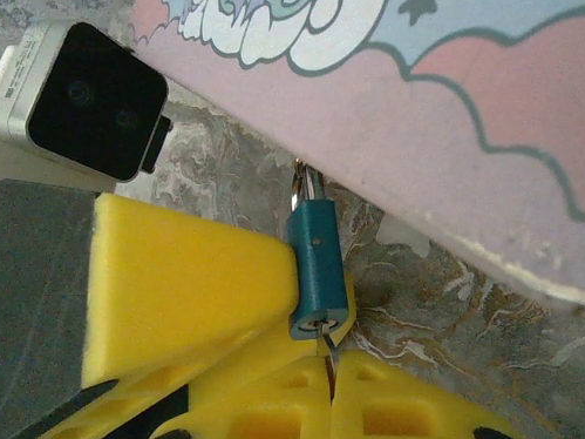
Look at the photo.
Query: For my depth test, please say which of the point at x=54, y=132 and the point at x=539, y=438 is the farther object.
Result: the point at x=54, y=132
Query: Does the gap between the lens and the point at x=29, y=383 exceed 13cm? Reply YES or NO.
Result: NO
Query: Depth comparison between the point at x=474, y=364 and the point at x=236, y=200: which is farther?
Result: the point at x=236, y=200
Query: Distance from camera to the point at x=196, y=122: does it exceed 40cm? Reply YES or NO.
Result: NO
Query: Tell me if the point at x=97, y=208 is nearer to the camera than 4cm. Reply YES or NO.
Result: NO
